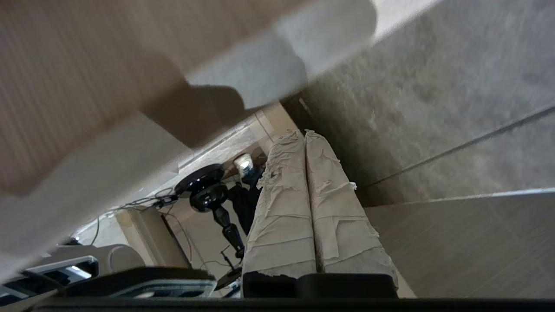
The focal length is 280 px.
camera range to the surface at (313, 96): 673 mm
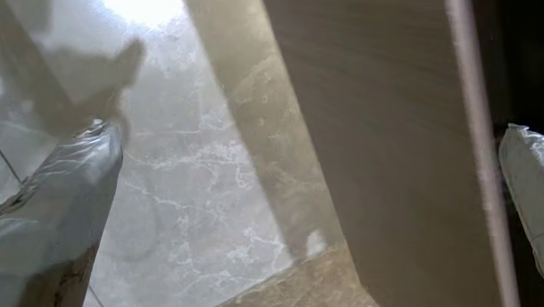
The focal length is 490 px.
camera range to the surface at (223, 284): 733 mm
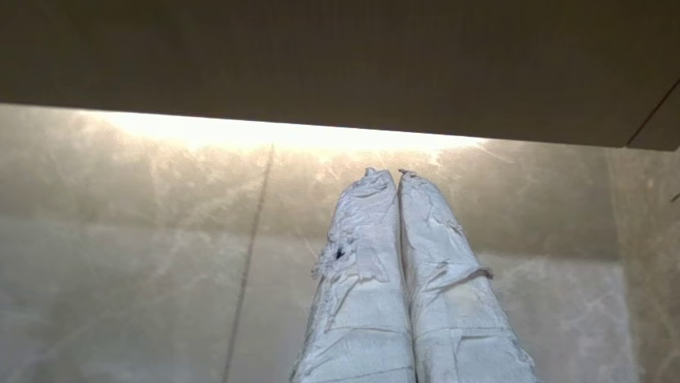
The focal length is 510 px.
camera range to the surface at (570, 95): 553 mm
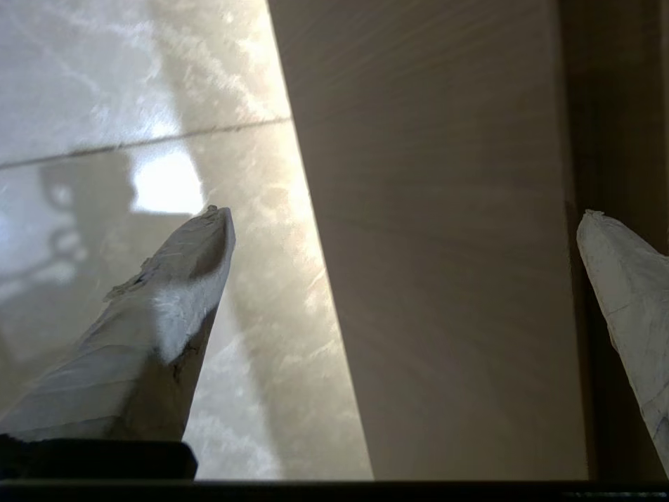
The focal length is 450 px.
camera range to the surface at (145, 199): 507 mm
